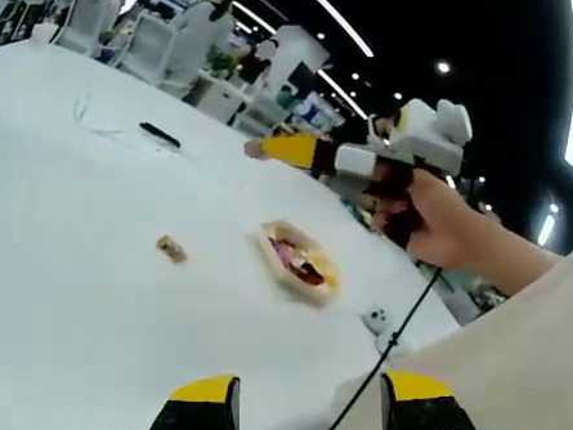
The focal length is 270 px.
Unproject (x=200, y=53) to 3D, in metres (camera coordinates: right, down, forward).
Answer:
(-0.733, -1.368, 1.926)

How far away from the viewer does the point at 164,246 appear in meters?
0.335

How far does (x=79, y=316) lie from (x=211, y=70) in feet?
10.851

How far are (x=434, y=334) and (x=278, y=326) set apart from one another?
0.791m

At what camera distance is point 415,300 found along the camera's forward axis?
1013mm

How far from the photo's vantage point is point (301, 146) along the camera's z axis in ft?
0.758

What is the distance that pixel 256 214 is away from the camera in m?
0.627

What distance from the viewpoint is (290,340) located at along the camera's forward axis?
357 mm

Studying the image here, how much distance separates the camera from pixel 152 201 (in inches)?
15.66

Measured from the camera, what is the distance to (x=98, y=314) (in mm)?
201

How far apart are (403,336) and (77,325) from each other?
58.2cm

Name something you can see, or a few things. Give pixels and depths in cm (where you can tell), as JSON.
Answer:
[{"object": "white table", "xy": [43, 192]}, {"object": "shallow paper container", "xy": [300, 259], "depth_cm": 53.9}]

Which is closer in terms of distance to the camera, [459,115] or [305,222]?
[459,115]

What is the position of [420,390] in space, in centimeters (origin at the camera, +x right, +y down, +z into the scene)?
(4.8, 6.2, 7.4)

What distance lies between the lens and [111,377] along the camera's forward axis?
163 millimetres

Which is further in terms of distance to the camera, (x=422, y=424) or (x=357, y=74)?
(x=357, y=74)

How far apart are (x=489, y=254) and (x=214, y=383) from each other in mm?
240

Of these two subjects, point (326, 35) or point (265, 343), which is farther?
point (326, 35)
